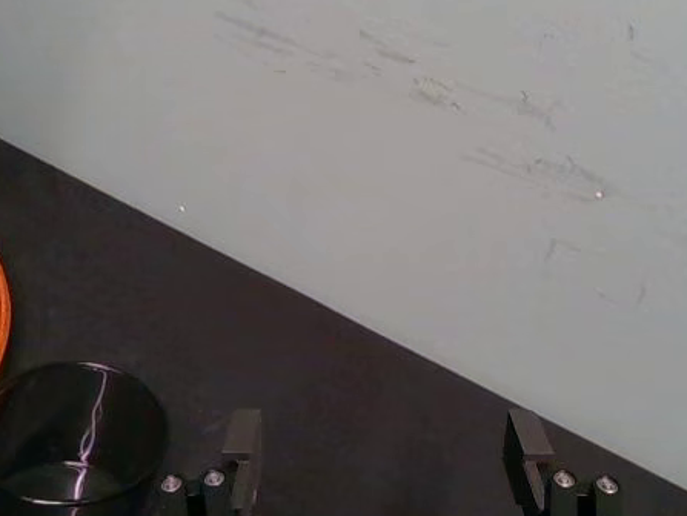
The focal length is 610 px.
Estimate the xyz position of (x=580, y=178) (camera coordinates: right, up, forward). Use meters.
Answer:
(0.146, 0.049, 0.367)

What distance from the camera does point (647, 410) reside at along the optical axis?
408 millimetres

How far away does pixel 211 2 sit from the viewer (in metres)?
0.400

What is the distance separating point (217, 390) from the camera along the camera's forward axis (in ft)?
1.113

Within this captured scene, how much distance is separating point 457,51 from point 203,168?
0.200 meters

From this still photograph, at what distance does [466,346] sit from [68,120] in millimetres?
347

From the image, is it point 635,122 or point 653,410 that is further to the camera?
point 653,410

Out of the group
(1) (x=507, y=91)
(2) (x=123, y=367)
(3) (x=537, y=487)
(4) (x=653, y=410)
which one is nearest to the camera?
(3) (x=537, y=487)

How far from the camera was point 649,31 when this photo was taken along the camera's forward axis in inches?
12.84

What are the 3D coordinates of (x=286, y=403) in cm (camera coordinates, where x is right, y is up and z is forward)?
(-3.2, -8.3, 34.9)

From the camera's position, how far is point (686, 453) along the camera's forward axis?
411 millimetres

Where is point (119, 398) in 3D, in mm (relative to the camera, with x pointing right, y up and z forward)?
(-91, -57, 248)

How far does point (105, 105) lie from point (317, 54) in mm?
174

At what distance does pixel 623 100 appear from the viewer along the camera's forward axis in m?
0.343

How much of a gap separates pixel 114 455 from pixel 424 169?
0.813ft

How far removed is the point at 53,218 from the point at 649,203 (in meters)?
0.395

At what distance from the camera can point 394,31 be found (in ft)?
1.214

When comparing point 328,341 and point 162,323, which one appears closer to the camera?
point 162,323

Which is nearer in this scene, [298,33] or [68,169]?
[298,33]

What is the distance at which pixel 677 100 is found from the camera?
1.098 ft

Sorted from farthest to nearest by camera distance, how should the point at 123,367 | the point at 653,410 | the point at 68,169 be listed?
the point at 68,169
the point at 653,410
the point at 123,367

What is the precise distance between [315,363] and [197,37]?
0.234 metres

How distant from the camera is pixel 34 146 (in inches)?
19.30
